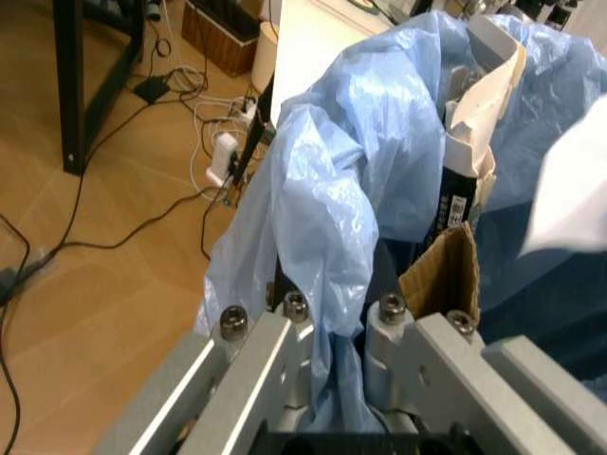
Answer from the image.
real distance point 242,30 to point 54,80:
39.1 inches
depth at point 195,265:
42.9 inches
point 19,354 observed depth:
29.4 inches
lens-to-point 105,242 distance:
39.1 inches
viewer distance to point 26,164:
39.8 inches
